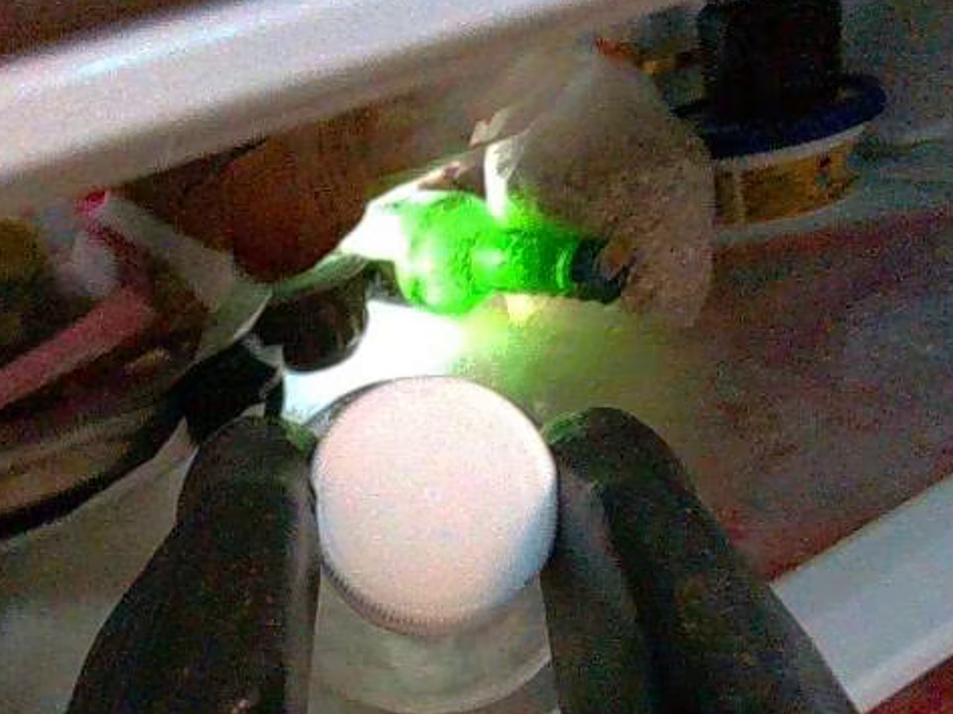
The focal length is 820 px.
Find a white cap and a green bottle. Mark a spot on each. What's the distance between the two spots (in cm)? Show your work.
White cap: pixel (432, 468), depth ≈ 9.1 cm
Green bottle: pixel (468, 253), depth ≈ 42.9 cm
Offset across the image ≈ 9.9 cm
Depth offset = 42.9 - 9.1 = 33.8 cm
Straight-line distance = √(offset across the image² + depth offset²) = √(9.9² + 33.8²) = 35.2 cm
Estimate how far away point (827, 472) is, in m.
0.262
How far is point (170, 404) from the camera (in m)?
0.346
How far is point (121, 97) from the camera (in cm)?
7.1
